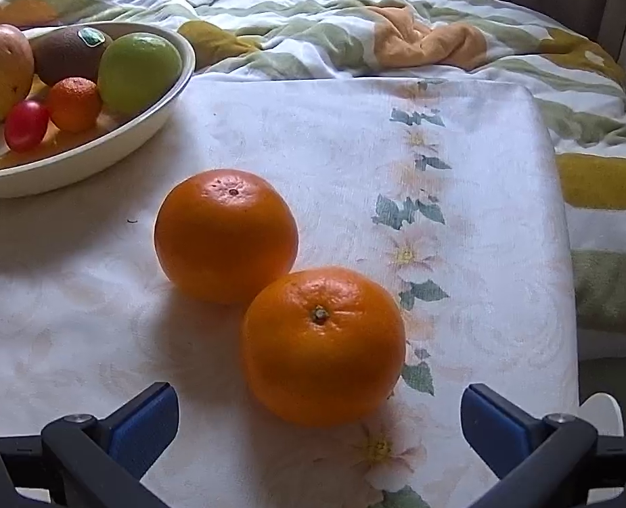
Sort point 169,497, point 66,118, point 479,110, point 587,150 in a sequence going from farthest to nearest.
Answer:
1. point 587,150
2. point 479,110
3. point 66,118
4. point 169,497

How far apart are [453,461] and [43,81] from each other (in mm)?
339

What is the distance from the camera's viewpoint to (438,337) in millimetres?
203

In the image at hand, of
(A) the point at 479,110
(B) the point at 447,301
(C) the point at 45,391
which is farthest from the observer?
(A) the point at 479,110

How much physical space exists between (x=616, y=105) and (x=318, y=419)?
0.781 metres

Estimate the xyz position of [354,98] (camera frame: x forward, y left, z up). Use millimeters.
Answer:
(336, -29, 107)

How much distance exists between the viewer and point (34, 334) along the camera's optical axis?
0.193 m

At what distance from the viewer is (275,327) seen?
160 millimetres

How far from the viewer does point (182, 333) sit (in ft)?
0.653

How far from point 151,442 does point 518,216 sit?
0.690 ft

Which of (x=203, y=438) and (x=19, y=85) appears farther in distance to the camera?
(x=19, y=85)

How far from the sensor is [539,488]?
0.214 feet

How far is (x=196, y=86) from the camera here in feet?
1.107

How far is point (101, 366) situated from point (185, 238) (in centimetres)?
6.2

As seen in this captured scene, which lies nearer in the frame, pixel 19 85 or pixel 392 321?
pixel 392 321

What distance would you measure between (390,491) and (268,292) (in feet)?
0.266

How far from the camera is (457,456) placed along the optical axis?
0.540 feet

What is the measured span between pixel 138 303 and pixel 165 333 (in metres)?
0.021

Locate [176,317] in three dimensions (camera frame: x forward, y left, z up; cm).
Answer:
(20.4, 5.7, -2.6)

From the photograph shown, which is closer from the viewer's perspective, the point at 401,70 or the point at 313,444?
the point at 313,444

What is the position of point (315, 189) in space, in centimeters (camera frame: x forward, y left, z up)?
(26.3, -0.1, 3.4)

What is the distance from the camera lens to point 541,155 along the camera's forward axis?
0.913ft

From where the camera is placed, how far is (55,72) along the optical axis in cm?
29.8
